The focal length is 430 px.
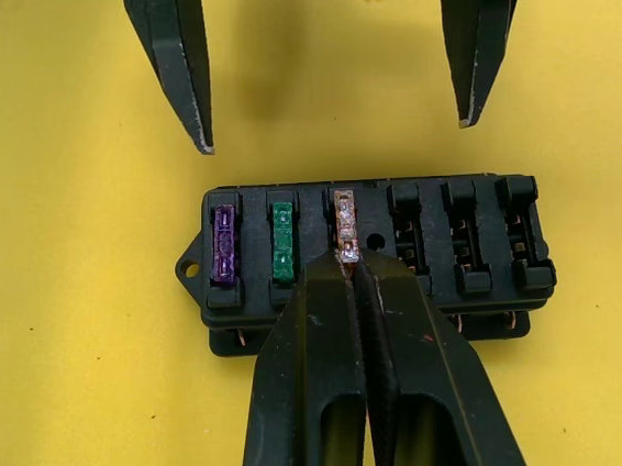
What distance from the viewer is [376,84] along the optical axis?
0.514 ft

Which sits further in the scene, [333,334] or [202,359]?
[202,359]

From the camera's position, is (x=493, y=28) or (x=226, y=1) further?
(x=226, y=1)

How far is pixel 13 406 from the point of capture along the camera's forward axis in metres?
0.12

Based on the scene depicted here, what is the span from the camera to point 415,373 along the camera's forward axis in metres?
0.06

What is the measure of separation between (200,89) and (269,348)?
8.2cm

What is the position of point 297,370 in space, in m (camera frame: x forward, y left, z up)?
(0.063, 0.002, -0.020)

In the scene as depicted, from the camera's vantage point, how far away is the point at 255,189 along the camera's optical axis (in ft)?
0.38

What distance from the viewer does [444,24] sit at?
12.7 centimetres

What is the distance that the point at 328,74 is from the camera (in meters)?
0.16

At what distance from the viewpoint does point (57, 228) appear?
13.5 cm

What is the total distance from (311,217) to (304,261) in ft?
0.04

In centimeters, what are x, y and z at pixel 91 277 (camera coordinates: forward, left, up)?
(13.1, 6.7, -1.4)

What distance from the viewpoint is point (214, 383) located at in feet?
0.41

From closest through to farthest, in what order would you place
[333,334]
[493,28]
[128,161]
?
[333,334] → [493,28] → [128,161]

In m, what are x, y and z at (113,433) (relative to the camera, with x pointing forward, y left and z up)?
(0.120, 0.055, -0.056)

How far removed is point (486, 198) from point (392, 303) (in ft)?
0.19

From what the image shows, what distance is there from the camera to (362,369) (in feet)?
0.20

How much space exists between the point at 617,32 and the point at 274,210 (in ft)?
0.52

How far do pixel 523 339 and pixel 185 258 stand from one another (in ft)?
0.34

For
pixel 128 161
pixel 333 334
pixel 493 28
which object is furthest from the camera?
pixel 128 161

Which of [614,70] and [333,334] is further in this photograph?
[614,70]

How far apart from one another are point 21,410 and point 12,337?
0.02 m
